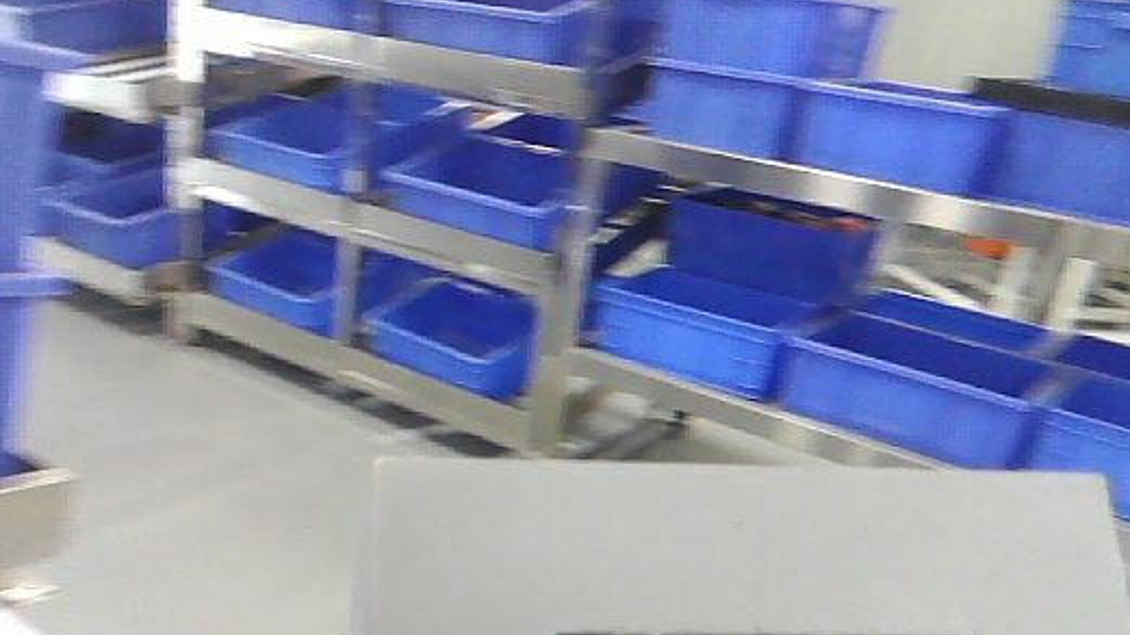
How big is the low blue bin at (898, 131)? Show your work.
True span ≈ 37.3 cm
Opposite edges: (800, 112), (996, 151)
Span in the image = √((996 - 800)² + (151 - 112)²) = 200 px
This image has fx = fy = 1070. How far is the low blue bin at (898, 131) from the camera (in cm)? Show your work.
Depth = focal length × true span / span in the image = 1070 × 37.3 / 200 = 199.6 cm
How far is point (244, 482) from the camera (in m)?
2.593
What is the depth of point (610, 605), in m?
0.123
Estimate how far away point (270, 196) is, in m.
3.048
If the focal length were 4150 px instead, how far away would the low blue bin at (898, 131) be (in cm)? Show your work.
Depth = focal length × true span / span in the image = 4150 × 37.3 / 200 = 774.0 cm
